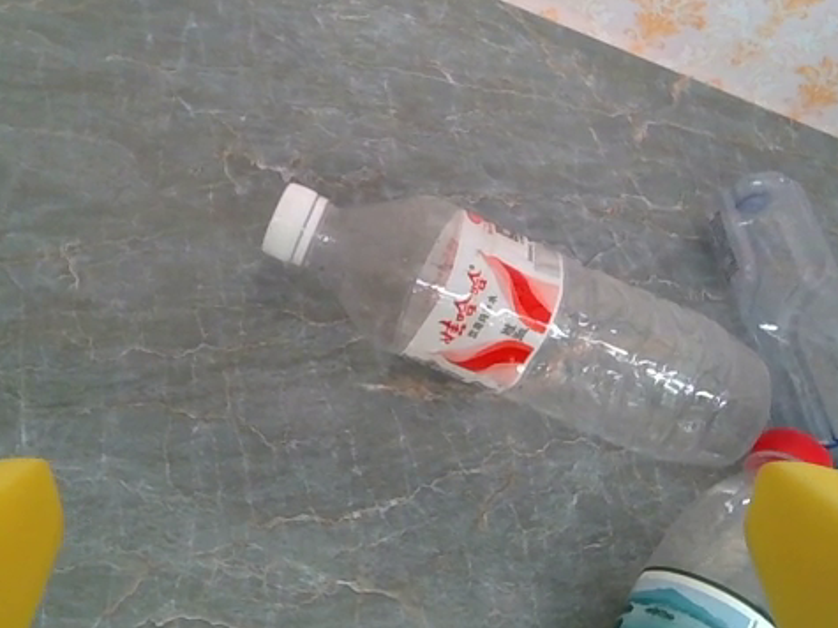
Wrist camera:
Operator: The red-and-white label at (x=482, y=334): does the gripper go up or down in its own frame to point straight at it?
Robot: down
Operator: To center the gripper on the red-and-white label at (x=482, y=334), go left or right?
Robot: right
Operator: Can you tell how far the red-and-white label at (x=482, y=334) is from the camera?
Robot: about 0.274 m
